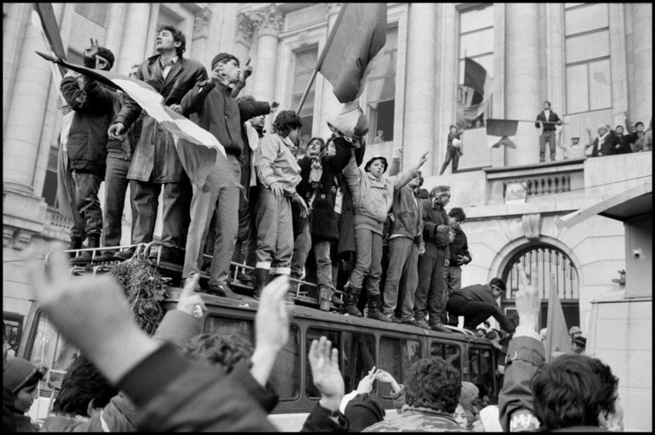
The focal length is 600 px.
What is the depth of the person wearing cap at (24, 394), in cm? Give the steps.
Endpoints: (25, 359), (17, 432)
True size ≈ 38.7 cm
Size in pixels = √((25 − 17)² + (432 − 359)²) = 73 px
Depth = focal length × true size / size in pixels = 600 × 38.7 / 73 = 318.1 cm
